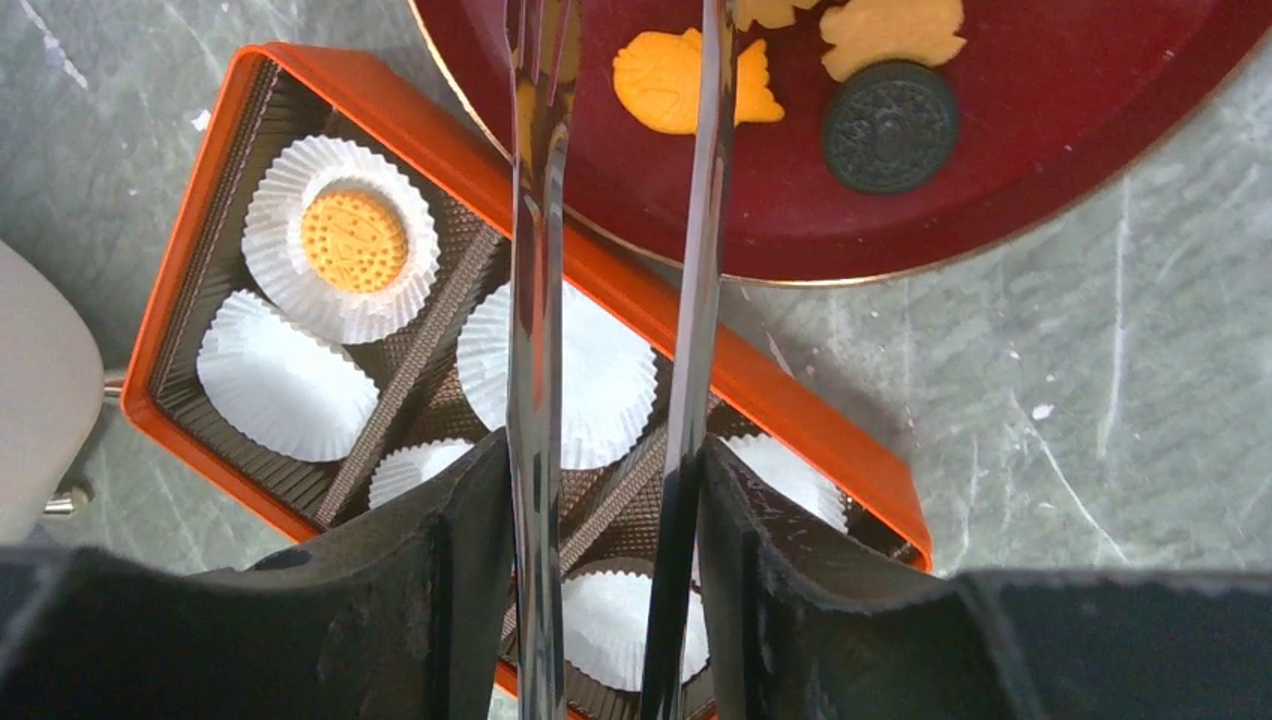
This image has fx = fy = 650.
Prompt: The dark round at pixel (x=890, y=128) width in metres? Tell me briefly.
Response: The estimated width of the dark round at pixel (x=890, y=128) is 0.044 m.

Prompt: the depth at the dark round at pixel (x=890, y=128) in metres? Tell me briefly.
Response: The dark round at pixel (x=890, y=128) sits 0.221 m from the camera.

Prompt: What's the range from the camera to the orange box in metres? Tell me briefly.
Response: From the viewpoint of this photo, the orange box is 0.238 m away.

